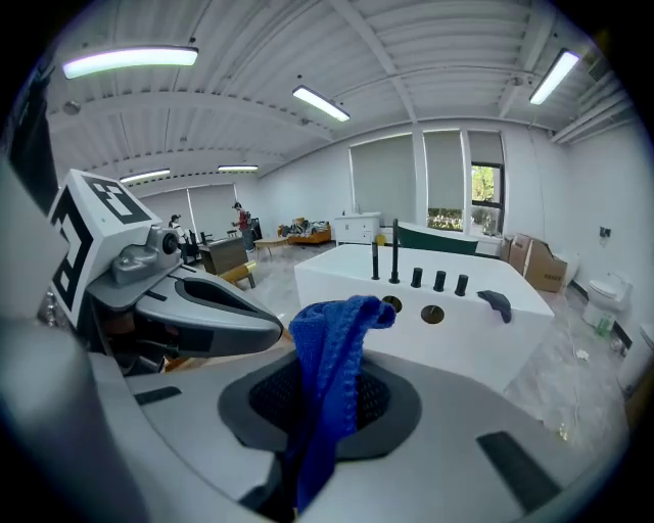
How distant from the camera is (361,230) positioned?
11.022ft

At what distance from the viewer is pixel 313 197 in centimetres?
417.3

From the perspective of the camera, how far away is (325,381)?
65 mm

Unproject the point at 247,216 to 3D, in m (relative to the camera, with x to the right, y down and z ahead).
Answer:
(-2.379, -1.719, 4.462)

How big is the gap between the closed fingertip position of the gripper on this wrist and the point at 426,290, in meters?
0.691

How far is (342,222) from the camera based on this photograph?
356.8cm

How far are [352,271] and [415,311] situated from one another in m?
0.406

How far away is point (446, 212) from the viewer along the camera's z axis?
2.666m

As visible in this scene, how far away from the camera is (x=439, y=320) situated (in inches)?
23.59

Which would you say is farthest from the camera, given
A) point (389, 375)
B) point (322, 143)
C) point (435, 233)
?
point (322, 143)

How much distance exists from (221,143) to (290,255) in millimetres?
3104

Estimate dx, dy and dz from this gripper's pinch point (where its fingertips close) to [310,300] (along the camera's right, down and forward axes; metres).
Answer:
(-0.090, 0.169, 1.016)

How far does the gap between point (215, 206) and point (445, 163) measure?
6.379 metres

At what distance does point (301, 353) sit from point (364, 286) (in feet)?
2.470

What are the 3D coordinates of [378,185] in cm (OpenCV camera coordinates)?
(129.6, -200.1, 326.3)

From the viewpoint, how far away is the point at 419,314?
65.7cm

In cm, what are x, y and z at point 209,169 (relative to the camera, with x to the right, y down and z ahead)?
(-339.2, -304.5, 353.9)

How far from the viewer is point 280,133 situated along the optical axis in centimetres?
271.7

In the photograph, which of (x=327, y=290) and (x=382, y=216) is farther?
(x=382, y=216)

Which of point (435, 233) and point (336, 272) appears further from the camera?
point (435, 233)

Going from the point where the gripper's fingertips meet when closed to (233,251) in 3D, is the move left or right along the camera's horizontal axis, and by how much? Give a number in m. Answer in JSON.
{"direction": "left", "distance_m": 1.158}

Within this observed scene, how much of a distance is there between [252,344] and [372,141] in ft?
14.023

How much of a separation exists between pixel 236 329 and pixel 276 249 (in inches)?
173.74

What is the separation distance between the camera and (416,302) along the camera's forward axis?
0.652 meters

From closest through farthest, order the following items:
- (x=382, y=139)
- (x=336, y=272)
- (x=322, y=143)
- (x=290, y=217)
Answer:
(x=336, y=272)
(x=382, y=139)
(x=322, y=143)
(x=290, y=217)

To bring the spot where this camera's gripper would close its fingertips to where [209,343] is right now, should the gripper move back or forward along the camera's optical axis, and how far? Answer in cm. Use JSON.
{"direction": "back", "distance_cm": 2.6}

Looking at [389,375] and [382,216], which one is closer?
[389,375]
